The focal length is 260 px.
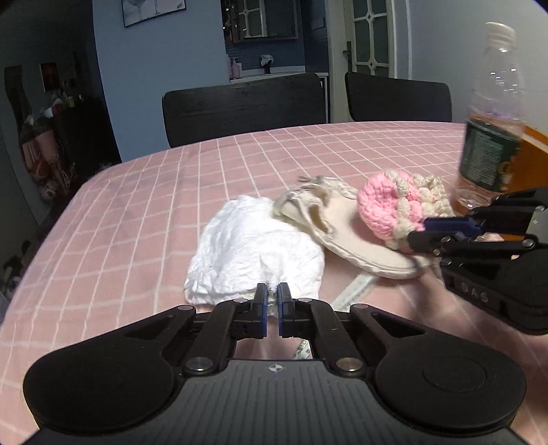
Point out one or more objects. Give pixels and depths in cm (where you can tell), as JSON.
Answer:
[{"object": "cream pouch", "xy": [346, 236], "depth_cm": 21.7}, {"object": "counter", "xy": [144, 192], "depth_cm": 36.9}, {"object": "crumpled white cloth", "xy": [253, 253], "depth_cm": 17.7}, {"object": "clear plastic bottle", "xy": [493, 113]}]

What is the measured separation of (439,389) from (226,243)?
0.559 ft

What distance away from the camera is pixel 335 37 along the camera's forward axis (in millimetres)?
1520

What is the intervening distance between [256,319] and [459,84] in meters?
1.188

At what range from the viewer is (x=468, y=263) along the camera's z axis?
0.361 ft

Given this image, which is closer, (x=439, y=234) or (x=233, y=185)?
(x=439, y=234)

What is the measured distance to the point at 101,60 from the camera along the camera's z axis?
118.6 centimetres

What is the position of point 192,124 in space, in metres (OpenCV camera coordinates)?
(-0.204, -0.255, 0.560)

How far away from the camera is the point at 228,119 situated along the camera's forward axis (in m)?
0.574

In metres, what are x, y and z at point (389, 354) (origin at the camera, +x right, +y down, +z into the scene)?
(0.031, 0.035, 0.060)

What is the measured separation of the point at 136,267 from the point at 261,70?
2.398m

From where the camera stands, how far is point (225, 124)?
22.65 inches

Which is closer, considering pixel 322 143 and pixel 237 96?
pixel 322 143

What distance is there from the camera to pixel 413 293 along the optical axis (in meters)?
0.179

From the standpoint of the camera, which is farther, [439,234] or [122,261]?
[122,261]

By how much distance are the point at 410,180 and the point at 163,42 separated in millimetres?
1855

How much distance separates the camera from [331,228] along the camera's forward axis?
0.211m

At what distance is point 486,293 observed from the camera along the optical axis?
0.087 m
